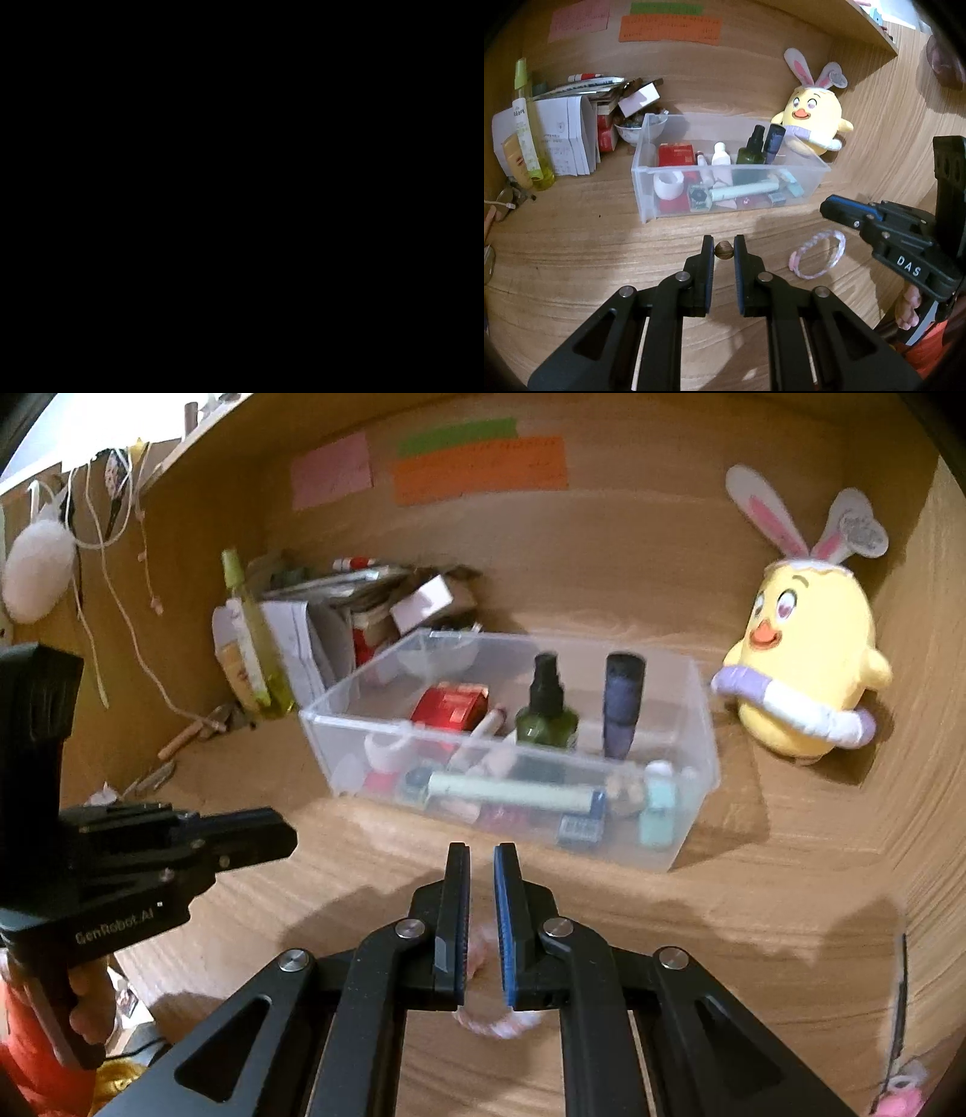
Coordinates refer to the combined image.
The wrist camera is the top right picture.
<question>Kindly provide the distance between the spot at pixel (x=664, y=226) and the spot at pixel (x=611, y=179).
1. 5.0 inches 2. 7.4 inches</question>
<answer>1. 5.0 inches</answer>
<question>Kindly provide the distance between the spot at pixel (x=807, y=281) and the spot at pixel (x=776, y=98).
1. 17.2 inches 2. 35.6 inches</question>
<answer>1. 17.2 inches</answer>
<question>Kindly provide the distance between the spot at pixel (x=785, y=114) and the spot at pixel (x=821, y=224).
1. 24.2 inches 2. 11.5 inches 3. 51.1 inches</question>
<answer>2. 11.5 inches</answer>
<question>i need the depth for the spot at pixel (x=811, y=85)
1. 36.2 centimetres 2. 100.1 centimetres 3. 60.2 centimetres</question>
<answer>1. 36.2 centimetres</answer>
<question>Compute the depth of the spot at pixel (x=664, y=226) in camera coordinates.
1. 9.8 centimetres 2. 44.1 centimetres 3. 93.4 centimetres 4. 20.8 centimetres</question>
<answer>4. 20.8 centimetres</answer>
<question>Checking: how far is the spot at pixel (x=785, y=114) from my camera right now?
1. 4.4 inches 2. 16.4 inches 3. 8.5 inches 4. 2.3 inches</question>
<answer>2. 16.4 inches</answer>
